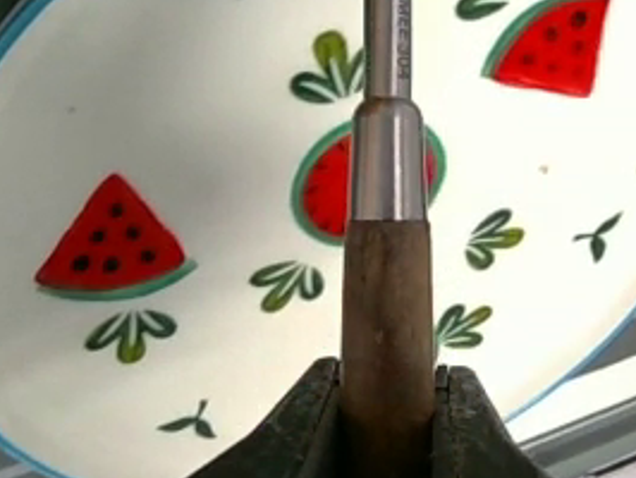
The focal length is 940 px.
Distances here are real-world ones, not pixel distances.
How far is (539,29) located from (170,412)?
141mm

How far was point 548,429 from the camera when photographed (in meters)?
0.36

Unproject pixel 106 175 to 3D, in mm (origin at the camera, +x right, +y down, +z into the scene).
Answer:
(-44, -13, 206)

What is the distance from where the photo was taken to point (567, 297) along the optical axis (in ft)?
0.95

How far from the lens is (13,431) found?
233 mm

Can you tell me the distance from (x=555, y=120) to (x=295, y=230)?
2.86 inches

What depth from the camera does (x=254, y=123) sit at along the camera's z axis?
0.689 feet

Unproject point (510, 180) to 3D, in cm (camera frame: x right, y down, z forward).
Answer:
(5.2, -1.6, 24.9)

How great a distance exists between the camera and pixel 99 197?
8.21 inches

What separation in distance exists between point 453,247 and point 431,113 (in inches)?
1.90

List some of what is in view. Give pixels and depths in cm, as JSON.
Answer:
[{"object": "watermelon plate", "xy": [161, 103], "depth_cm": 19.8}, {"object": "metal spatula", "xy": [390, 414], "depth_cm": 11.4}]

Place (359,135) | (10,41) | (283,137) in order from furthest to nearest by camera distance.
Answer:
(283,137), (10,41), (359,135)

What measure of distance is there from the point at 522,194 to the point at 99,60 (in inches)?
4.77

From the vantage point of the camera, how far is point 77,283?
0.22m

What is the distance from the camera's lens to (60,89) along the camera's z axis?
0.19m

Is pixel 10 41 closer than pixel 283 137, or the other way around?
pixel 10 41

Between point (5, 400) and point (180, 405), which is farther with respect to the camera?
point (180, 405)

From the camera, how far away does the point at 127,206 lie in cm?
21.3
